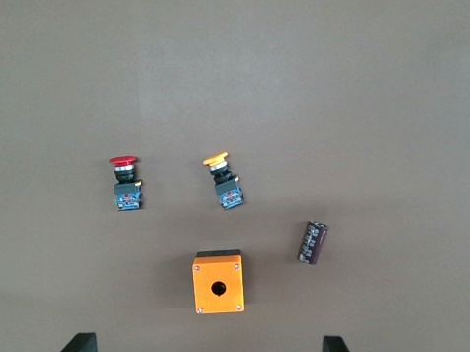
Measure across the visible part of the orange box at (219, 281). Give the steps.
True span: about 7.3 cm
Edge pixels: (193, 283), (242, 280)
Apparent span = sqrt((242 - 193)^2 + (283 - 280)^2) = 49 px
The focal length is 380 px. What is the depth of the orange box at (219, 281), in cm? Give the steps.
Distance from the camera = focal length * true span / apparent span = 380 * 7.3 / 49 = 56.6 cm
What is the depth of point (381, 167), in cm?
59.1
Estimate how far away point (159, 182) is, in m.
0.595
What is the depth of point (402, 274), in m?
0.623
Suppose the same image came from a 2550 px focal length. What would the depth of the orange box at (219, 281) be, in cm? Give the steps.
Distance from the camera = focal length * true span / apparent span = 2550 * 7.3 / 49 = 379.9 cm
